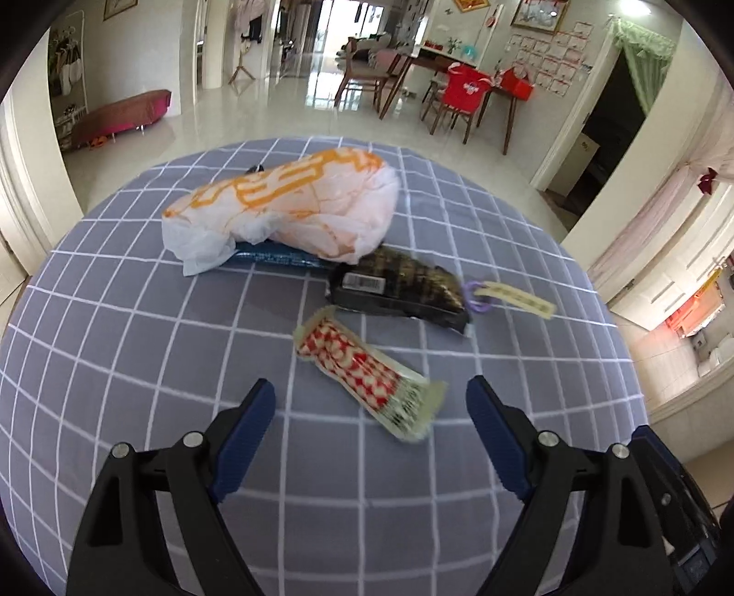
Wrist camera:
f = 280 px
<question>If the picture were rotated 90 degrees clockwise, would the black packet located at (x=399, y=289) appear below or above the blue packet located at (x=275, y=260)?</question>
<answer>Below.</answer>
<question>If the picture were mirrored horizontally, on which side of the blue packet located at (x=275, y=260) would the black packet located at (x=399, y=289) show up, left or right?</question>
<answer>Left.</answer>
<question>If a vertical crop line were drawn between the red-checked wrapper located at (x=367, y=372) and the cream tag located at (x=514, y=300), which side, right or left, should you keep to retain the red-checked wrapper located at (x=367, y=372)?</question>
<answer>Left.</answer>
